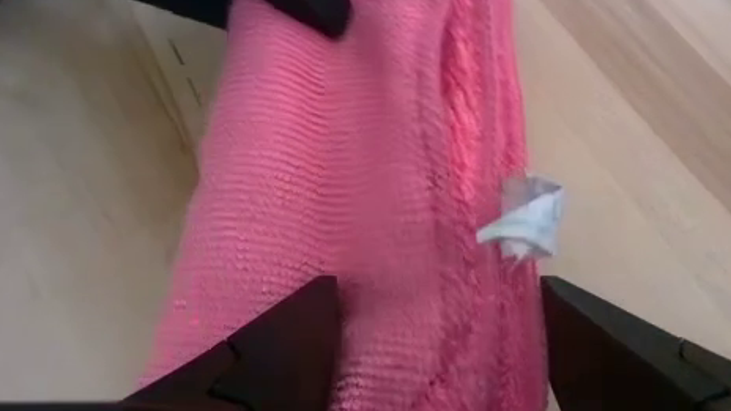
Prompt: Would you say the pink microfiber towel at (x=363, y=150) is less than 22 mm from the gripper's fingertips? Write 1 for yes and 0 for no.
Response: 0

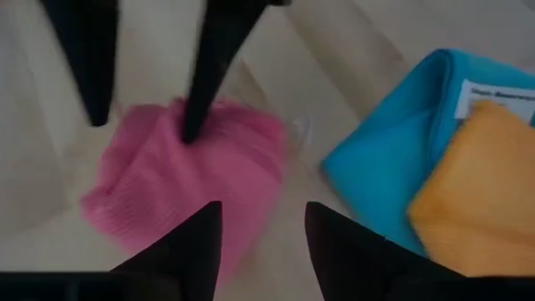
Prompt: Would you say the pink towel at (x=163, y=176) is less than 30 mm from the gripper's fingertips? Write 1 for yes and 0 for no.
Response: 0

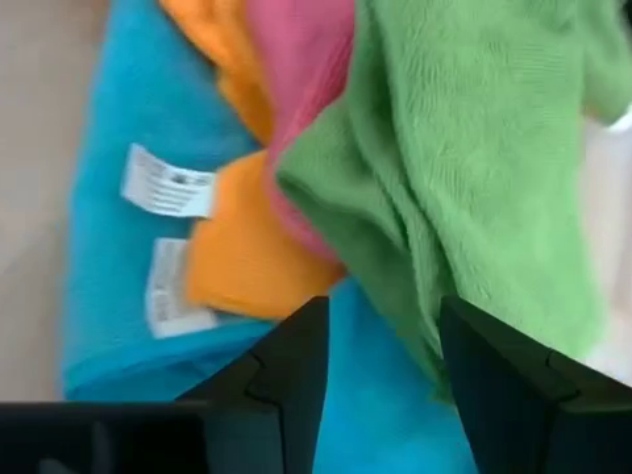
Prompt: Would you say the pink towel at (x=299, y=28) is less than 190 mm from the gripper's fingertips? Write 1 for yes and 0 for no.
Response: 1

